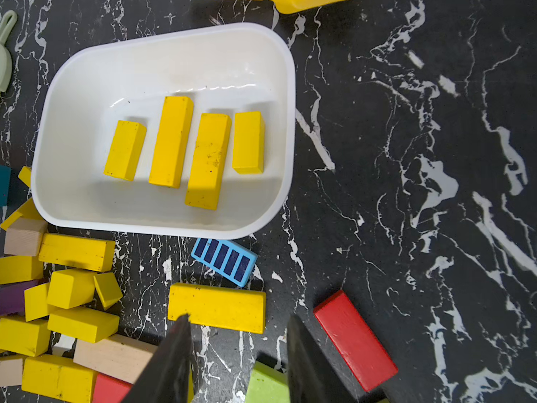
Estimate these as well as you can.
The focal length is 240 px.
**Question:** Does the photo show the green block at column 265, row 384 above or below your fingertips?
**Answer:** Below

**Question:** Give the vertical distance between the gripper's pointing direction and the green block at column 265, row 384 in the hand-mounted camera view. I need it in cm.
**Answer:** 13.2 cm down

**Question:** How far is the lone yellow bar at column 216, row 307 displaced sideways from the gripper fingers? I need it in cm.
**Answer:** 2.2 cm to the left

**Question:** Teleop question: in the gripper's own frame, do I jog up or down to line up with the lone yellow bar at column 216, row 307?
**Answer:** Down

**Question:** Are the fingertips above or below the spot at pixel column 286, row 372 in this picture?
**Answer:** Above

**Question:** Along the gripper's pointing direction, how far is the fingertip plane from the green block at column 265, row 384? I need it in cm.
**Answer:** 4.8 cm

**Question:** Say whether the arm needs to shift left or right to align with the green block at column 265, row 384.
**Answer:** Right

